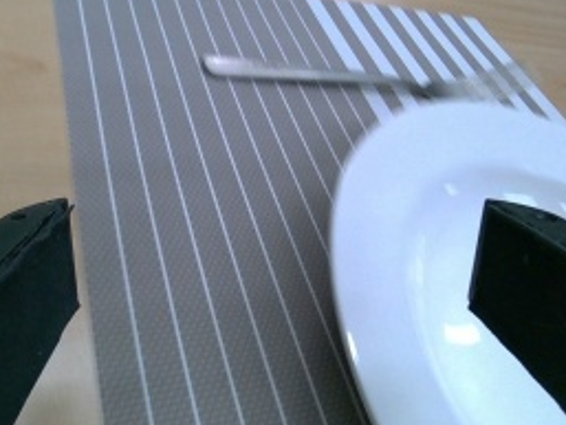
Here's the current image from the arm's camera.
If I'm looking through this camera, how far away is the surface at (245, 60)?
241 mm
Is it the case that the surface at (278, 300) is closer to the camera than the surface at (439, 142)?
yep
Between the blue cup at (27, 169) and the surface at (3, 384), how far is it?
I don't see a blue cup.
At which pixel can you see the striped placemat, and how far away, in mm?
(205, 219), 179 mm
